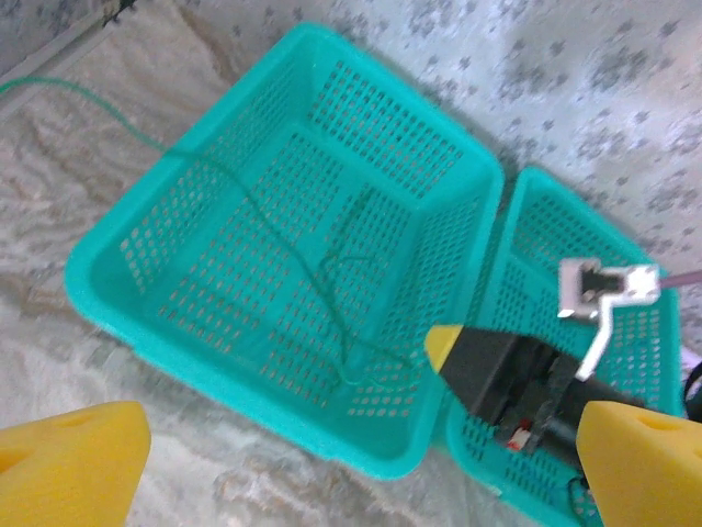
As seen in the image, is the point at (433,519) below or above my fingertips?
Below.
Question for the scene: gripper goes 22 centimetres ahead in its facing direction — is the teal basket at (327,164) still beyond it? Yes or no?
Yes.
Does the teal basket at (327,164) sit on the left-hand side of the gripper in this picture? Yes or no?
Yes.
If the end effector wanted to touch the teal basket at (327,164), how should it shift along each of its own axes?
Left by 3.9 centimetres; down by 3.7 centimetres; forward by 42.3 centimetres.
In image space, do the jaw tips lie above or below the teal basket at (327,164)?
Below.
